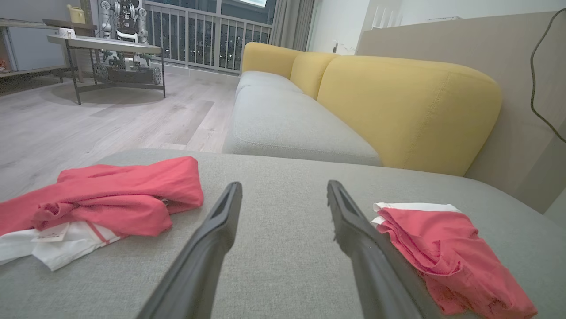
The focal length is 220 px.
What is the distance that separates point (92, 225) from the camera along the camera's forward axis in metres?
0.232

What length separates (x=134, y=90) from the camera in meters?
2.063

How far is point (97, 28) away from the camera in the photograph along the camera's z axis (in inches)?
84.67

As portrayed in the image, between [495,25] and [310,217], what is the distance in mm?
1008

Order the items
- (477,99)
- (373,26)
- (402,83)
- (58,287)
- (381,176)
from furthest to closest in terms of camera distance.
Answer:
(373,26), (402,83), (477,99), (381,176), (58,287)

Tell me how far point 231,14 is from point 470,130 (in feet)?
10.835

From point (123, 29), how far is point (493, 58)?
2774mm

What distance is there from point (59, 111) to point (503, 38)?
7.688 feet

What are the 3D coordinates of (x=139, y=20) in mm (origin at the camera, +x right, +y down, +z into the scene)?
(-1433, -1344, 2136)

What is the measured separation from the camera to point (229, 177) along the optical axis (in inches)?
15.50

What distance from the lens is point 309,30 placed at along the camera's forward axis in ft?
9.951

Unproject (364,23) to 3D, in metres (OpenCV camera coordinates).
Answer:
(0.642, -0.991, 1.639)

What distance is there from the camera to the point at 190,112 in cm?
177.8

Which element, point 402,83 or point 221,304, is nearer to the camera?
point 221,304

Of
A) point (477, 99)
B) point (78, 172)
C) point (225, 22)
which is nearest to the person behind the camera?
point (78, 172)

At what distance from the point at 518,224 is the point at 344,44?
1.850 m

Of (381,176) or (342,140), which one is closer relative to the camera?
(381,176)

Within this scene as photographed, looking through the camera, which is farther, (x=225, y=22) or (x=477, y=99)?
(x=225, y=22)

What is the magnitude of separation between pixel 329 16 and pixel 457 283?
8.837 ft

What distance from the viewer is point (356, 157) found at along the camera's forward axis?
74.2cm

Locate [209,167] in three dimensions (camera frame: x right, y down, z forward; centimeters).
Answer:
(-13.6, 2.9, 41.4)

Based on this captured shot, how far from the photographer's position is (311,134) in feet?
2.456

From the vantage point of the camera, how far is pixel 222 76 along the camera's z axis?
10.458 feet
